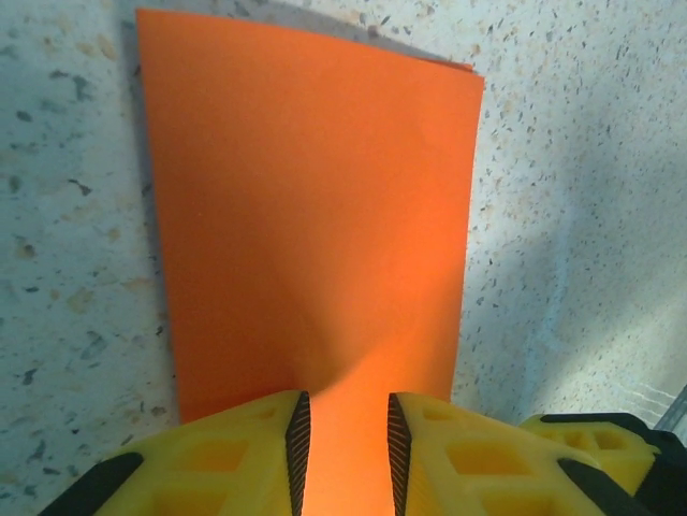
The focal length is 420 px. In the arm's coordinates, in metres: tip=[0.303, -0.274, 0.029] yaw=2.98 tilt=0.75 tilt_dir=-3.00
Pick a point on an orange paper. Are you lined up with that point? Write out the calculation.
Orange paper: at (313, 155)
Where the gripper would land if lowered straight down: (305, 380)
Error right in the picture ≈ 0.002 m
Error up in the picture ≈ 0.055 m
Picture right, in the arm's axes = (cos(yaw), sin(yaw)) = (cos(2.98), sin(2.98)) = (-0.987, 0.161)
Picture up, in the arm's axes = (-sin(yaw), cos(yaw)) = (-0.161, -0.987)
Move = error right × picture right + error up × picture up = 0.002 × (-0.987, 0.161) + 0.055 × (-0.161, -0.987) = (-0.011, -0.054) m
Goal = tip + move = (0.303, -0.274) + (-0.011, -0.054) = (0.292, -0.328) m
Length of the move = √((-0.011)² + (-0.054)²) = 0.055 m
Lined up (within 0.02 m)? 0.055 ≥ 0.02, so no
